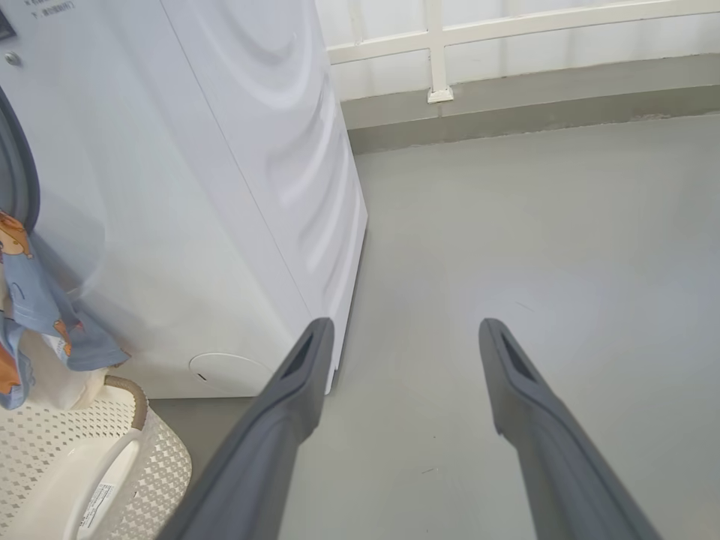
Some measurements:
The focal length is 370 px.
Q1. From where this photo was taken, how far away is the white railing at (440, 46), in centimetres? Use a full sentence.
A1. The estimated depth of the white railing at (440, 46) from the camera is 83.7 cm.

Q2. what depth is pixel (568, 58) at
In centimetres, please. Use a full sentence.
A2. In this image, the depth of pixel (568, 58) is roughly 90.5 cm.

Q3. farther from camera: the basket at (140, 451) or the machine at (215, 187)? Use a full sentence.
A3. Of the two, the basket at (140, 451) and the machine at (215, 187), the farther is the basket.

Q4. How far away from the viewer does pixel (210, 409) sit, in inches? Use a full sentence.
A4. In this image, the depth of pixel (210, 409) is roughly 20.2 in.

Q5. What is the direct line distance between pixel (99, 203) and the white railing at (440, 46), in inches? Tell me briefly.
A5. Straight-line distance, pixel (99, 203) to the white railing at (440, 46): 32.2 in.

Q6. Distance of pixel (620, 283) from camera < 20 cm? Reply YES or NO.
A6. NO

